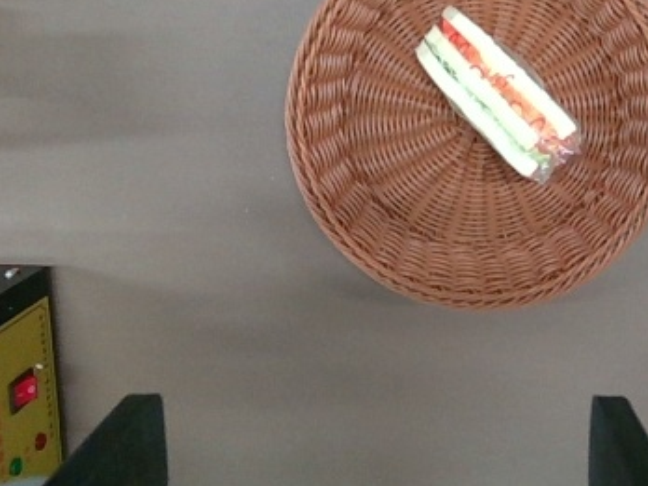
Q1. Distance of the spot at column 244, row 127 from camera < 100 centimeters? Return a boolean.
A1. true

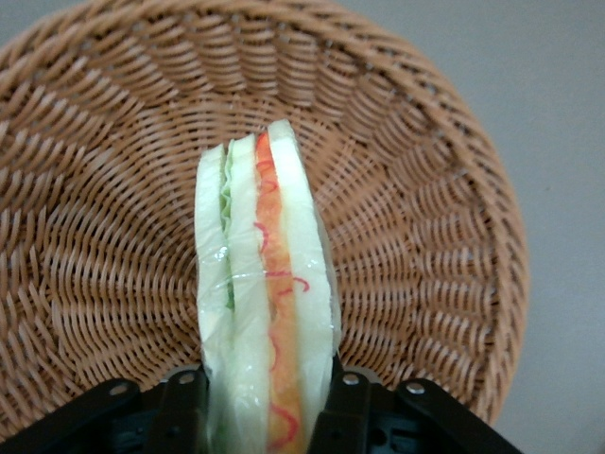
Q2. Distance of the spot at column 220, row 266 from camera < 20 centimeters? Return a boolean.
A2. true

